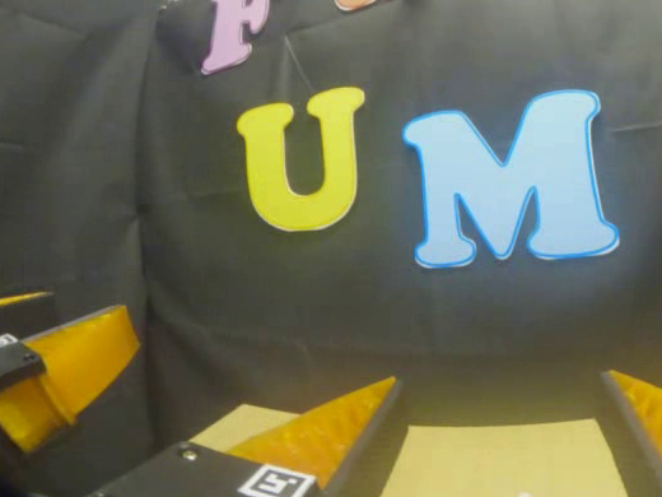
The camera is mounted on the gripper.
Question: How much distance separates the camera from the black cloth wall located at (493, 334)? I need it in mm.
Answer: 654 mm

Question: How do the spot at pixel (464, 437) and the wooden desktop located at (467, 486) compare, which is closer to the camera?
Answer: the wooden desktop located at (467, 486)

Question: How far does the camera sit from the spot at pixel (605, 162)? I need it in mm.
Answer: 528 mm

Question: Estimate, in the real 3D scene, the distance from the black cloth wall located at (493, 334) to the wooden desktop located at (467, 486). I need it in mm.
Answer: 304 mm

